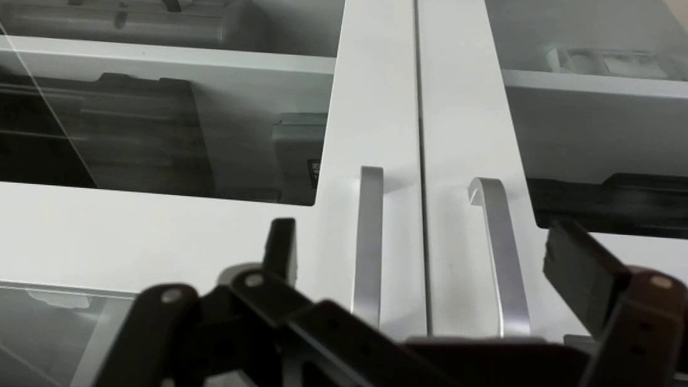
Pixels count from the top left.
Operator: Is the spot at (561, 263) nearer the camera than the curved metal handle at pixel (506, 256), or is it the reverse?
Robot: It looks like the spot at (561, 263) is nearer.
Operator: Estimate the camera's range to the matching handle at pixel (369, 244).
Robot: Approximately 231 mm.
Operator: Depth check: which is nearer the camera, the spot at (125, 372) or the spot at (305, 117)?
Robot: The spot at (125, 372), by the look of it.
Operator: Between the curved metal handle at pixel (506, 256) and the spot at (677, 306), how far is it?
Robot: About 125 mm, straight-line.
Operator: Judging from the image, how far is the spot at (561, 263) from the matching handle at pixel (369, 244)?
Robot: It's about 98 mm.
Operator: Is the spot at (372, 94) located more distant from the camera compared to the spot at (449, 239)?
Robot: Yes.
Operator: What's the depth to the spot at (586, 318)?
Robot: I'd say 137 mm.
